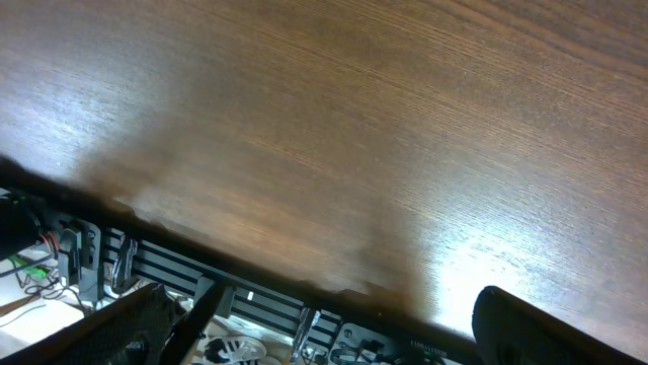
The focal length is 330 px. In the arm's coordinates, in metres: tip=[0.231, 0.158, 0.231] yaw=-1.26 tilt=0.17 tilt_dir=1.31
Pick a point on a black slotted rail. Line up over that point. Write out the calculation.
Black slotted rail: at (253, 294)
Spot straight below the gripper: (358, 137)
Gap right in the picture ≈ -0.113 m
Gap up in the picture ≈ -0.188 m
Picture right, in the arm's axes = (cos(yaw), sin(yaw)) = (cos(-1.26), sin(-1.26)) = (0.306, -0.952)
Picture up, in the arm's axes = (-sin(yaw), cos(yaw)) = (0.952, 0.306)
Move = gap right × picture right + gap up × picture up = -0.113 × (0.306, -0.952) + (-0.188) × (0.952, 0.306) = (-0.214, 0.050) m
New position = tip + move = (0.231, 0.158) + (-0.214, 0.050) = (0.017, 0.208) m
Distance to move = √((-0.214)² + 0.050²) = 0.220 m
Lined up to begin with (within 0.02 m)? 0.220 ≥ 0.02, so no
